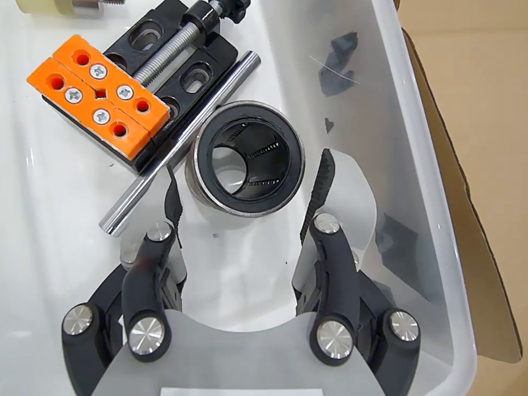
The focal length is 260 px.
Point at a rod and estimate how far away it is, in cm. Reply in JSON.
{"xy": [185, 134], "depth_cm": 15.9}
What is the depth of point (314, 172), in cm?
18.3
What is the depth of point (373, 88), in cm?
11.9
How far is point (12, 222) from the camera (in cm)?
14.5
